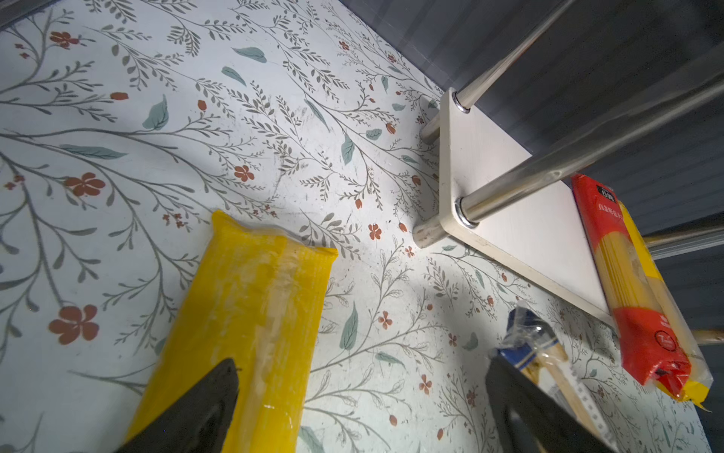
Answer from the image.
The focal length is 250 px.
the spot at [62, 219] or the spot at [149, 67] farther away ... the spot at [149, 67]
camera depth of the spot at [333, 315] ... 20.0 centimeters
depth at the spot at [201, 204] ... 18.2 centimeters
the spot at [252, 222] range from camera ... 19.6 centimeters
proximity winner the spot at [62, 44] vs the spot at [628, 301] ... the spot at [62, 44]
